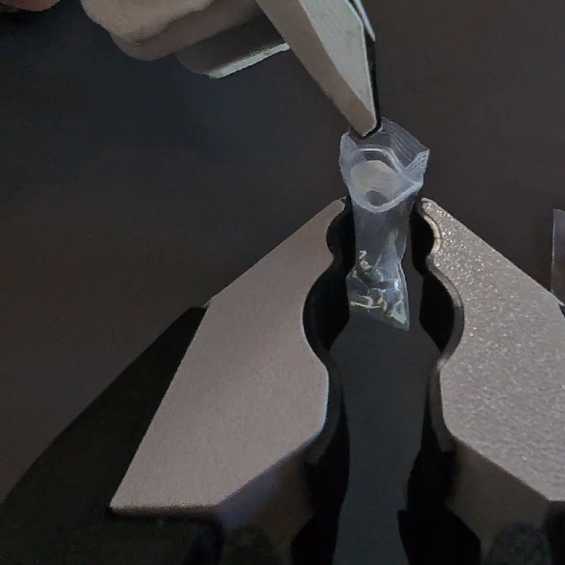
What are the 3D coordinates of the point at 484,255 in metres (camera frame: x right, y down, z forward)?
(0.042, -0.006, 0.102)

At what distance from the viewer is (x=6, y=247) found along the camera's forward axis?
0.567ft

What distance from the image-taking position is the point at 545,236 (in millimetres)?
174

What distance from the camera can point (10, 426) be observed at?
15.4cm

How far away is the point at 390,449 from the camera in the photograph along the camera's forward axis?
0.150 m

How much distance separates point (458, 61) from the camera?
20.4cm

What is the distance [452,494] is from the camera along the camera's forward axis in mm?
72

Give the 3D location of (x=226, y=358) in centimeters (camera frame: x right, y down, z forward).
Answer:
(-0.8, 1.2, 8.9)

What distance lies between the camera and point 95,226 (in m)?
0.176

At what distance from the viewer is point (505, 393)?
74mm

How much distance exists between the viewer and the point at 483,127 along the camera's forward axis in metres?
0.192
